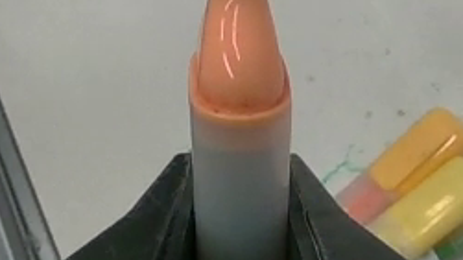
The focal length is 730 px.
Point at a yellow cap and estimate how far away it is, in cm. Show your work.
Location: (458, 189)
Edge pixels: (417, 189), (452, 230)
Span in pixels = √((452 − 417)² + (230 − 189)²) = 54 px
Physical span ≈ 2.1 cm
Distance = focal length × physical span ÷ span in pixels = 730 × 2.1 ÷ 54 = 28.4 cm
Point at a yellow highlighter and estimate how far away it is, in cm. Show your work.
Location: (438, 137)
Edge pixels: (387, 147), (419, 183)
Span in pixels = √((419 − 387)² + (183 − 147)²) = 48 px
Physical span ≈ 2.0 cm
Distance = focal length × physical span ÷ span in pixels = 730 × 2.0 ÷ 48 = 30.4 cm
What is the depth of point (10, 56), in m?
0.46
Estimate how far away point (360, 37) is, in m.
0.37
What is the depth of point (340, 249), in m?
0.09
